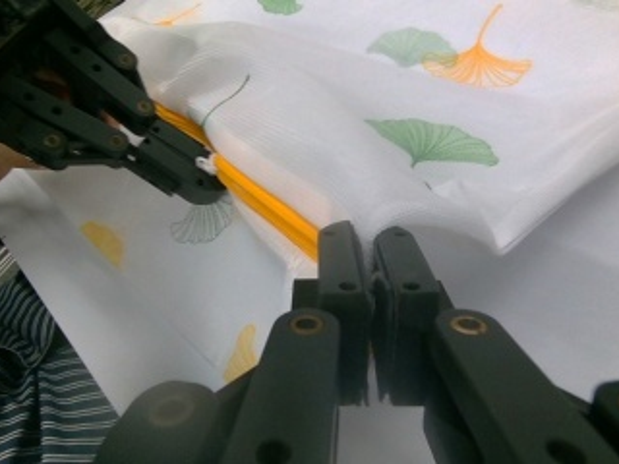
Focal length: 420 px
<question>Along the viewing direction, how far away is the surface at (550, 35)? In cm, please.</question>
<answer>21.0</answer>
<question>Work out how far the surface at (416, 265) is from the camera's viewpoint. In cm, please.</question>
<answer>8.5</answer>
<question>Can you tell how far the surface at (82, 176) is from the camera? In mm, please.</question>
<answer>291</answer>
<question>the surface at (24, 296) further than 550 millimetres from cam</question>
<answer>no</answer>
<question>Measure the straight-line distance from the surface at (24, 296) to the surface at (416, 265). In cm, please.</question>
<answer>42.4</answer>
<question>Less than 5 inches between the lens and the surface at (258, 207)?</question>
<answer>no</answer>
